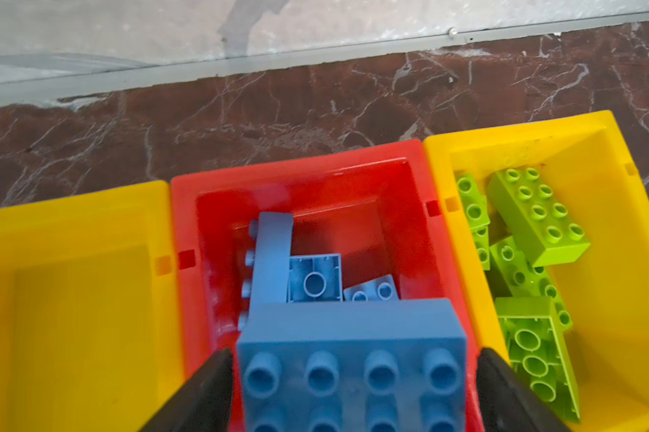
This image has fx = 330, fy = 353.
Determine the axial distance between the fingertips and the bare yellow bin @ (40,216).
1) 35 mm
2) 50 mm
2) 50 mm

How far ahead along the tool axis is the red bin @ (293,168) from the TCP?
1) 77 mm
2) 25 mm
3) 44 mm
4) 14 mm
1) 77 mm

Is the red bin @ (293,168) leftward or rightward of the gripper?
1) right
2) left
2) left

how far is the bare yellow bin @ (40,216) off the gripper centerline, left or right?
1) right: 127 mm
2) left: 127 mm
2) left: 127 mm

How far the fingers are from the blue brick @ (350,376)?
15 mm

